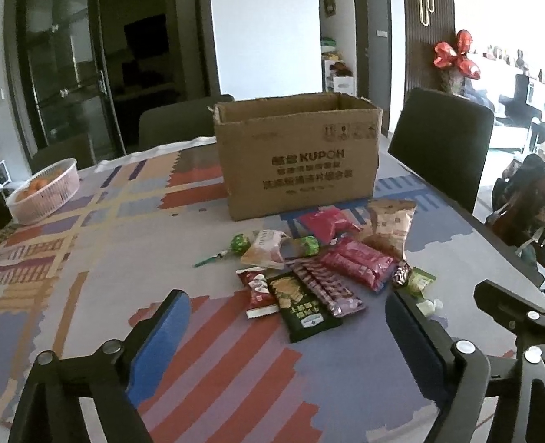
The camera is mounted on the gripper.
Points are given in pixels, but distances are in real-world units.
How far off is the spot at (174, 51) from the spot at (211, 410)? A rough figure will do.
185cm

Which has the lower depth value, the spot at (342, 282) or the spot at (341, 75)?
the spot at (342, 282)

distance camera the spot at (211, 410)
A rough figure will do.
18cm

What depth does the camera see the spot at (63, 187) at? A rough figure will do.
53cm

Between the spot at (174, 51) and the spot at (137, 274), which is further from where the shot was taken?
the spot at (174, 51)

